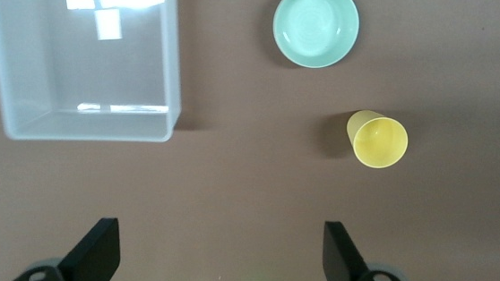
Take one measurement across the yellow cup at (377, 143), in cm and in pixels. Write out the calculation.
Actual size ~ 8.0 cm
Edge pixels: (377, 113), (377, 167)
Size in pixels = 167 - 113 = 54 px
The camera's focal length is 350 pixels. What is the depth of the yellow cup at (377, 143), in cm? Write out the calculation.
Distance = focal length * actual size / size in pixels = 350 * 8.0 / 54 = 51.9 cm
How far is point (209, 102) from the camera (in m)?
0.573
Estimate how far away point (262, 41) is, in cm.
54.6
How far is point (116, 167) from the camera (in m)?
0.609
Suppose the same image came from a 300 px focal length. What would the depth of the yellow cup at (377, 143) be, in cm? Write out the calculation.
Distance = focal length * actual size / size in pixels = 300 * 8.0 / 54 = 44.4 cm
